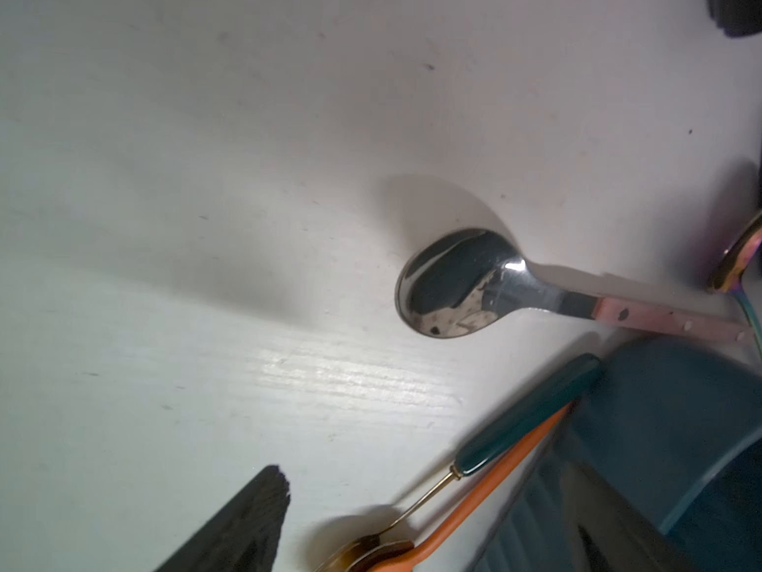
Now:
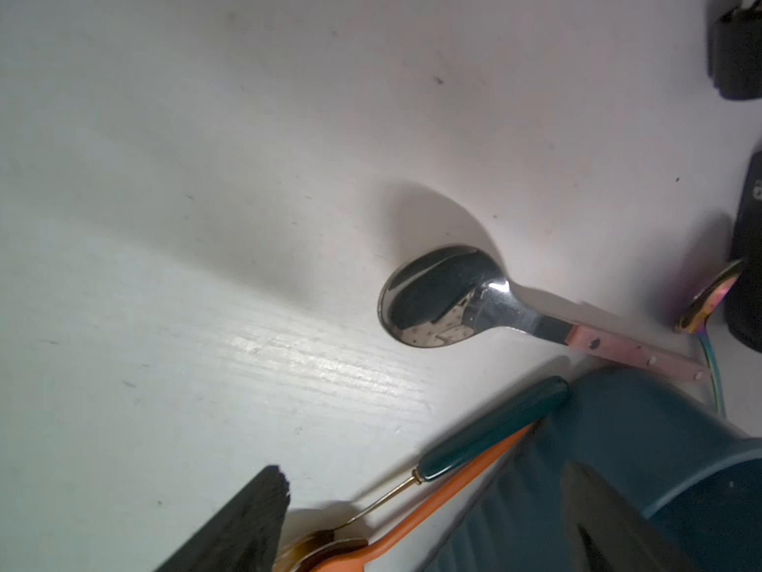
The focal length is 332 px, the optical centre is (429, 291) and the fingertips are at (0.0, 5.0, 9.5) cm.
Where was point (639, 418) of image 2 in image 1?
[681, 385]
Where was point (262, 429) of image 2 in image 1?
[296, 439]
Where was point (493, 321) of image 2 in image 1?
[514, 302]
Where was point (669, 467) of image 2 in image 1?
[719, 431]
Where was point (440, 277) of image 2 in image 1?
[455, 262]
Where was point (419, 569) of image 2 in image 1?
[469, 568]
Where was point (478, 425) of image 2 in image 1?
[511, 412]
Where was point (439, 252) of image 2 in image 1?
[450, 237]
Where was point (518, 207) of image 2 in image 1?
[524, 182]
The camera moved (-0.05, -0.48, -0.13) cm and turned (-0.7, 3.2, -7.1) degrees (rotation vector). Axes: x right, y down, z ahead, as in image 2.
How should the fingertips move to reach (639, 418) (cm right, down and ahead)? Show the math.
Match in image 1: (681, 385)
Lens distortion: small, but non-square pixels can throw off triangulation
Depth ≈ 14.5 cm
Right of the camera ≈ 9.2 cm
Down from the camera ≈ 5.2 cm
Offset = (right, down, depth) - fingertips = (9.2, 5.2, 14.5) - (0.0, 5.0, 9.5) = (9.2, 0.2, 5.0) cm
Between the fingers? no
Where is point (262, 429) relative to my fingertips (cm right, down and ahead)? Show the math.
Match in image 1: (296, 439)
Lens distortion: small
Without the rotation = (296, 439) rotated by (0.7, -3.2, 7.1) degrees = (257, 419)
Shift in y = 419 - 429 = -10 px
Pixels from centre = 419 - 291 = 128 px
Depth = (focal length × move down - pixels from centre × move ahead) / shift = (332 × (-0.48) - 128 × (-0.13)) / (-10) = (-159.36 - (-16.64)) / (-10) = -142.72 / (-10) = 14.3 cm
Right of the camera ≈ -7.3 cm
Down from the camera ≈ 5.5 cm
Offset = (right, down, depth) - fingertips = (-7.3, 5.5, 14.3) - (0.0, 5.0, 9.5) = (-7.3, 0.5, 4.8) cm
Between the fingers? no
